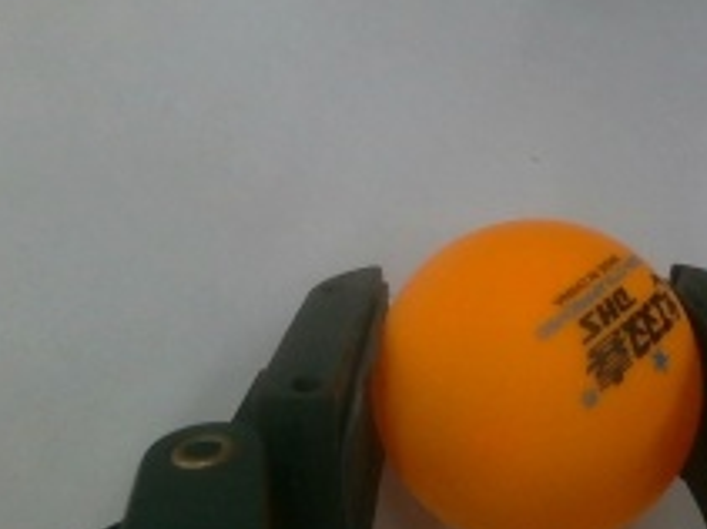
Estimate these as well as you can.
What's the range from the camera to the point at (8, 15)?
=> Its depth is about 6.4 inches.
Which one is less deep in the scene, the point at (326, 326) or the point at (239, 289)?
=> The point at (326, 326) is closest.
Quick one: the point at (108, 225) or the point at (403, 520), which is farther out from the camera?
=> The point at (108, 225), by depth.
Is the point at (373, 467) less than 7 inches from the camera?
=> yes
What's the range from the camera to the point at (477, 239)?
=> Roughly 2.9 inches from the viewpoint.
